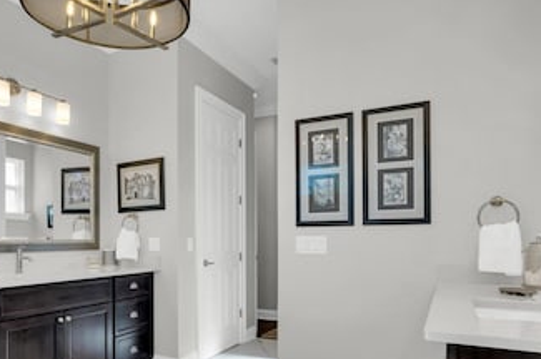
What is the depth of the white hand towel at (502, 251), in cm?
200.6
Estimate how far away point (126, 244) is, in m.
3.43
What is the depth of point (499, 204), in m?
2.11
